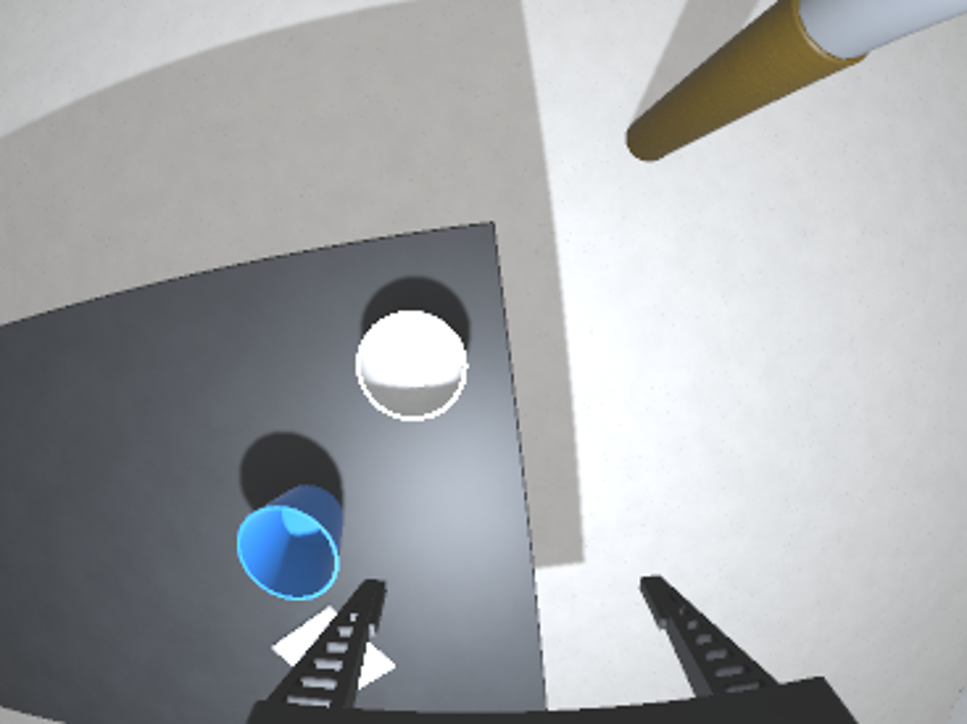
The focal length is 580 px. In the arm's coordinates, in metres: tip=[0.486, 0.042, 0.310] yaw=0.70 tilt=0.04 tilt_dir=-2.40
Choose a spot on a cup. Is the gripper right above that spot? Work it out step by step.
Cup: pixel (293, 543)
Spot straight below the gripper: (499, 372)
Gap right in the image ≈ -0.186 m
Gap up in the image ≈ -0.161 m
Image right, in the arm's axes = (cos(yaw), sin(yaw)) = (cos(0.70), sin(0.70)) = (0.765, 0.644)
Image up, in the arm's axes = (-sin(yaw), cos(yaw)) = (-0.644, 0.765)
Move = gap right × image right + gap up × image up = -0.186 × (0.765, 0.644) + (-0.161) × (-0.644, 0.765) = (-0.039, -0.243) m
Target = tip + move = (0.486, 0.042) + (-0.039, -0.243) = (0.447, -0.201) m
Distance to move = √((-0.039)² + (-0.243)²) = 0.246 m
Lined up (within 0.02 m)? 0.246 ≥ 0.02, so no
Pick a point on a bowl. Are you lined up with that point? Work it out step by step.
Bowl: pixel (412, 364)
Spot straight below the gripper: (499, 372)
Gap right in the image ≈ -0.072 m
Gap up in the image ≈ 0.007 m
Image right, in the arm's axes = (cos(yaw), sin(yaw)) = (cos(0.70), sin(0.70)) = (0.765, 0.644)
Image up, in the arm's axes = (-sin(yaw), cos(yaw)) = (-0.644, 0.765)
Move = gap right × image right + gap up × image up = -0.072 × (0.765, 0.644) + 0.007 × (-0.644, 0.765) = (-0.060, -0.041) m
Target = tip + move = (0.486, 0.042) + (-0.060, -0.041) = (0.426, 0.001) m
Distance to move = √((-0.060)² + (-0.041)²) = 0.073 m
Lined up (within 0.02 m)? 0.073 ≥ 0.02, so no
